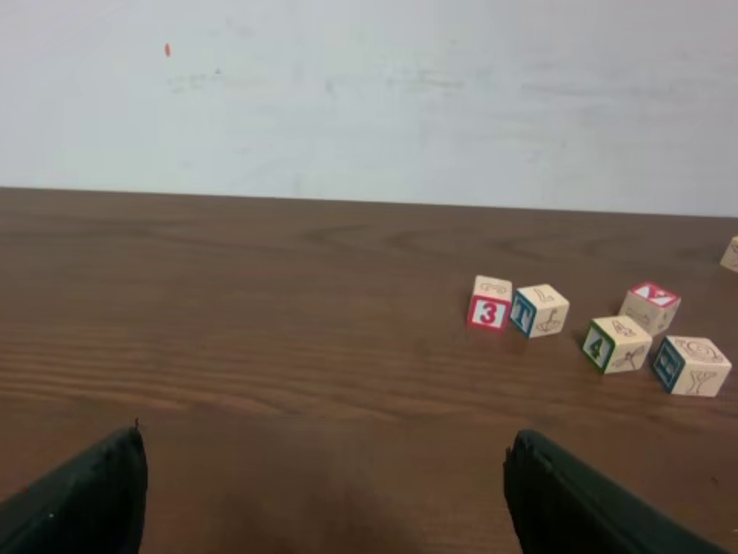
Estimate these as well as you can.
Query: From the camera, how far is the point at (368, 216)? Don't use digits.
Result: Fifty-eight centimetres.
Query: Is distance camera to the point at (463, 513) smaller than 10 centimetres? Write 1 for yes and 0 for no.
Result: 0
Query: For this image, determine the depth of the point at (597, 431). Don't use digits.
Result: Thirty-three centimetres.
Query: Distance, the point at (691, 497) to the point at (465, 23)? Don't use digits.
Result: Forty-four centimetres.
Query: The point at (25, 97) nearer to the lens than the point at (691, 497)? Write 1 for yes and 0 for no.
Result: 0
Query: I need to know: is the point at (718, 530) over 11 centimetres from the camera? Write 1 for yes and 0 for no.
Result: 1
